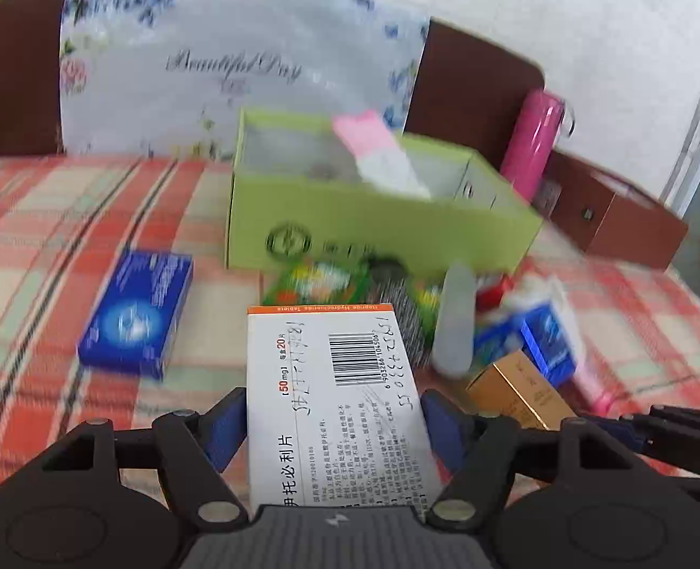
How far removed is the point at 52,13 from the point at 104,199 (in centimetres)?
29.6

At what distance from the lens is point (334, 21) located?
0.424 meters

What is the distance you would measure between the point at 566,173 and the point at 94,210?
64.6 cm

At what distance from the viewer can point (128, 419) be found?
189 mm

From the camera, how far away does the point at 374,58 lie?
18.26 inches

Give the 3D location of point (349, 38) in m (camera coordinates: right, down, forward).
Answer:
(0.002, -0.314, 0.442)

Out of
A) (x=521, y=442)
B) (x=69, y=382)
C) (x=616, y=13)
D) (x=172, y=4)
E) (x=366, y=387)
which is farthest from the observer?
(x=616, y=13)

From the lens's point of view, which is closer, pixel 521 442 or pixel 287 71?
pixel 521 442

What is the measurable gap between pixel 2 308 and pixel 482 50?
626mm

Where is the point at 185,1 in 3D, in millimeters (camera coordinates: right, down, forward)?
(-196, -348, 366)

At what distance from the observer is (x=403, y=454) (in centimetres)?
12.5

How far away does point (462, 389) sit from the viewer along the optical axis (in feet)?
0.851

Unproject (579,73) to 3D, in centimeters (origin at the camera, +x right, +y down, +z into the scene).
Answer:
(39.4, -36.2, 53.2)

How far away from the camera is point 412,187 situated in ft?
1.296

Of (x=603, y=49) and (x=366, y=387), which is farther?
(x=603, y=49)

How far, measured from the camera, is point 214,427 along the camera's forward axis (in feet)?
0.350

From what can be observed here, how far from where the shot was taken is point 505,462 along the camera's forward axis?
0.258 ft

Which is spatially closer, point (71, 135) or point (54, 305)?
point (54, 305)

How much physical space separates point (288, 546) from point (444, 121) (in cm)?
57.6

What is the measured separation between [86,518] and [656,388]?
0.469 meters

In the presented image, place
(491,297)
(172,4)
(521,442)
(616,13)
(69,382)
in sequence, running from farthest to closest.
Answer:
(616,13) > (172,4) > (491,297) > (69,382) > (521,442)

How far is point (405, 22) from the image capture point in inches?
17.26

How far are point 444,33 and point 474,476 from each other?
0.549 m
